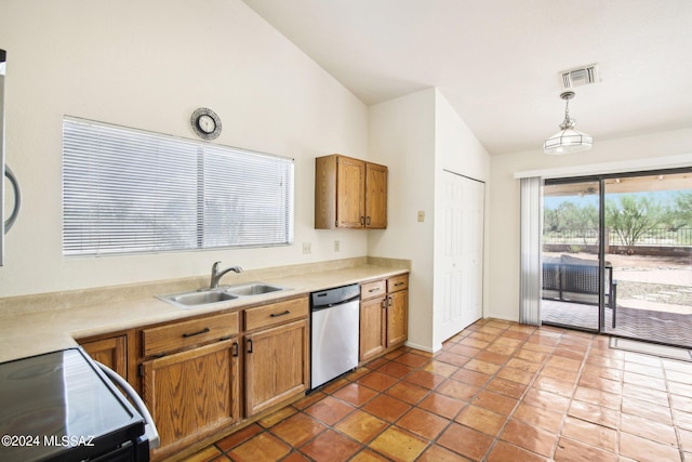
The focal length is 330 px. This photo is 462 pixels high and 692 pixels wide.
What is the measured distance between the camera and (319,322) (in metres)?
2.82

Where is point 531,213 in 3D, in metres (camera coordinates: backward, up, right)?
(-4.69, 0.24, 2.60)

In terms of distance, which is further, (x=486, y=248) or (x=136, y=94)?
(x=486, y=248)

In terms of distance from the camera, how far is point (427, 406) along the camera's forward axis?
2627 mm

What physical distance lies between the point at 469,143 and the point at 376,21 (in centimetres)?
223

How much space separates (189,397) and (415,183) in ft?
9.68

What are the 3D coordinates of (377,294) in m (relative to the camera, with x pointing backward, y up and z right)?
(-3.45, -0.66, 0.33)

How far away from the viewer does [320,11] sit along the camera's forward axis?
2867 millimetres

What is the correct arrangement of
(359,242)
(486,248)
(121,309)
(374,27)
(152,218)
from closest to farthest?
1. (121,309)
2. (152,218)
3. (374,27)
4. (359,242)
5. (486,248)

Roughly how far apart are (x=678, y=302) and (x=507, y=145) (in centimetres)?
274

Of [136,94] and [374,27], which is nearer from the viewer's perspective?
[136,94]

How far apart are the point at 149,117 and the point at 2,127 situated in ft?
4.71

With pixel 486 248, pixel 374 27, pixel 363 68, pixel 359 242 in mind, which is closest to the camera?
pixel 374 27

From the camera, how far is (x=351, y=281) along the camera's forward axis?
10.2 ft

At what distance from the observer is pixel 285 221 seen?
338 centimetres

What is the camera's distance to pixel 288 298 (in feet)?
8.43

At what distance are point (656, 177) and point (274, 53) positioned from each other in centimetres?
461

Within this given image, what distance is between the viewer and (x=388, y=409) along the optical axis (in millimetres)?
2584

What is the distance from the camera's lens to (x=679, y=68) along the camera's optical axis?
2.86 meters

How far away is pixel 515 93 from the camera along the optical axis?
3.49 m

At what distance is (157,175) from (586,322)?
210 inches

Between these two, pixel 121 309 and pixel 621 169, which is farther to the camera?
pixel 621 169

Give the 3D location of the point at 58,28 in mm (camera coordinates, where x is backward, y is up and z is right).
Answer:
(-2016, 1217, -1728)
